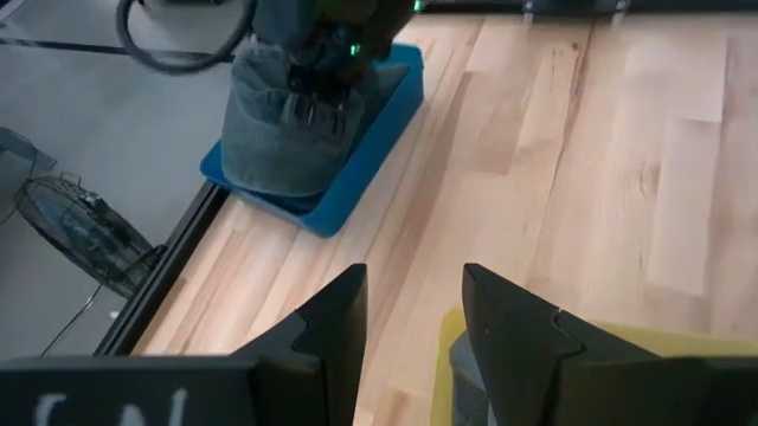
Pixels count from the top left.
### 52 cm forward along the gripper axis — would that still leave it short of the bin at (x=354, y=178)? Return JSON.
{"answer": false}

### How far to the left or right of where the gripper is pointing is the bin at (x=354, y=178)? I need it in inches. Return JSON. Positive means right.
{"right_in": -1.6}

